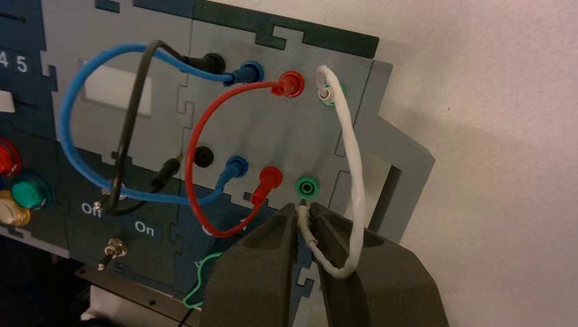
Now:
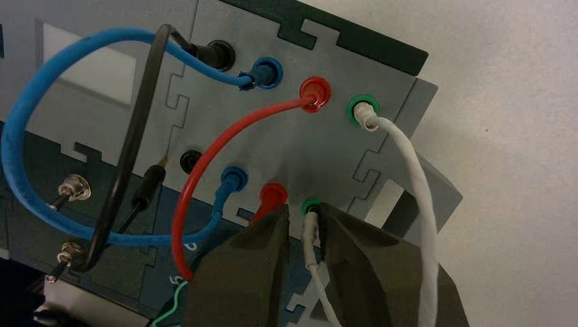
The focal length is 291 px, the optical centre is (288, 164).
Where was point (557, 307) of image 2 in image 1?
[565, 283]
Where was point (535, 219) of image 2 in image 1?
[519, 191]
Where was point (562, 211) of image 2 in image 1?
[544, 180]
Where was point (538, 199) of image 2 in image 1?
[517, 170]
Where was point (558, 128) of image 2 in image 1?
[519, 100]
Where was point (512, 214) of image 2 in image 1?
[494, 188]
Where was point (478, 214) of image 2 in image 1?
[461, 191]
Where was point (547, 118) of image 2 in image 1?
[506, 92]
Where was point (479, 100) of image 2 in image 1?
[438, 83]
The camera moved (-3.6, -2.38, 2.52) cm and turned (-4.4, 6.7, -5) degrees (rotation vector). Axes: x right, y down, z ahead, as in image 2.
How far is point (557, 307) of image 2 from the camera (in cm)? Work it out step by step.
Same point in image 1: (565, 283)
Lens distortion: small
With the camera's turn undone = (565, 283) rotated by (4.4, -6.7, 5) degrees = (491, 267)
Shift in x = 491 − 557 = -66 px
Pixels from centre = 491 − 288 = 203 px
Depth = (focal length × move right − pixels from centre × move ahead) ÷ shift = (291 × (-3.6) − 203 × 2.52) ÷ (-66) = (-1047.6 − 511.56) ÷ (-66) = -1559.16 ÷ (-66) = 23.6 cm
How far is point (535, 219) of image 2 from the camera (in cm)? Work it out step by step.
Same point in image 1: (519, 191)
Lens distortion: small
With the camera's turn undone = (519, 191) rotated by (4.4, -6.7, 5) degrees = (465, 184)
Shift in x = 465 − 535 = -70 px
Pixels from centre = 465 − 288 = 177 px
Depth = (focal length × move right − pixels from centre × move ahead) ÷ shift = (291 × (-3.6) − 177 × 2.52) ÷ (-70) = (-1047.6 − 446.04) ÷ (-70) = -1493.64 ÷ (-70) = 21.3 cm
